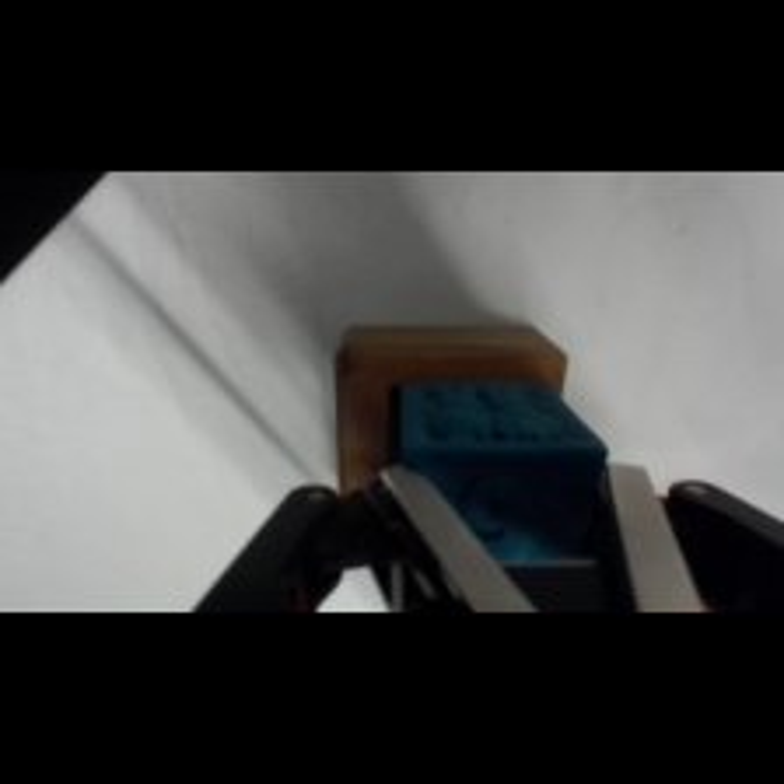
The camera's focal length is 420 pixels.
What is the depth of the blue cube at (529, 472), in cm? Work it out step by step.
Real span ≈ 5.0 cm
Endpoints: (414, 472), (603, 472)
Apparent span = 603 - 414 = 189 px
Distance = focal length · real span / apparent span = 420 · 5.0 / 189 = 11.1 cm
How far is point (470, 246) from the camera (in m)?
0.18
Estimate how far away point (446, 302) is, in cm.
18.6
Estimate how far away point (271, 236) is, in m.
0.18
